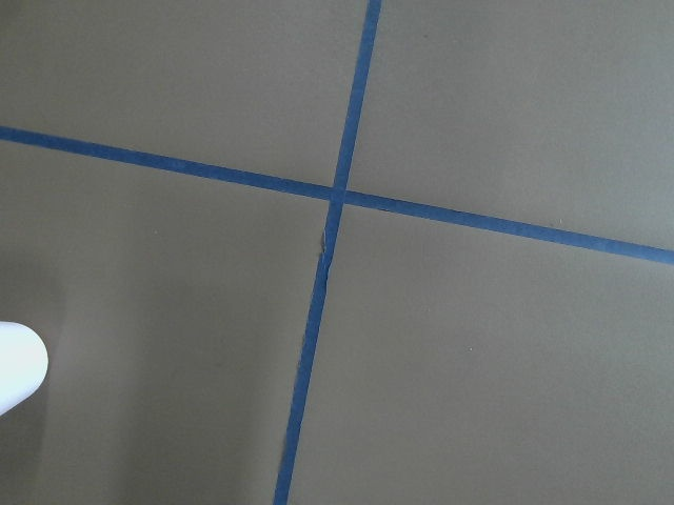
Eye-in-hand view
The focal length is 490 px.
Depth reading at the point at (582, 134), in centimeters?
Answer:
approximately 36.7 cm
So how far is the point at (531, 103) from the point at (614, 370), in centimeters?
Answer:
approximately 20.9 cm
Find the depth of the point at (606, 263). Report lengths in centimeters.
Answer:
approximately 36.4 cm
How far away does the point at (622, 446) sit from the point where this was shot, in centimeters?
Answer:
approximately 35.9 cm
